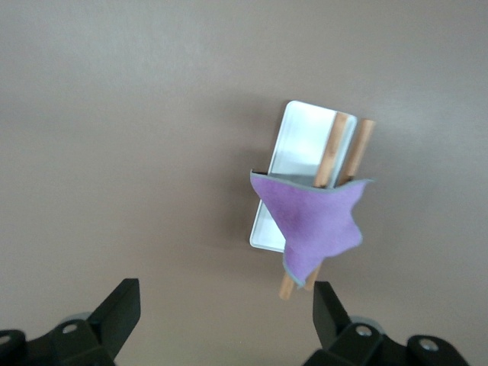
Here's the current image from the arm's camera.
How far should the end effector advance along its axis to be level with the towel @ (316, 225)?
0.179 m.

The towel @ (316, 225) sideways from the fingers: how far?
0.091 m to the right.

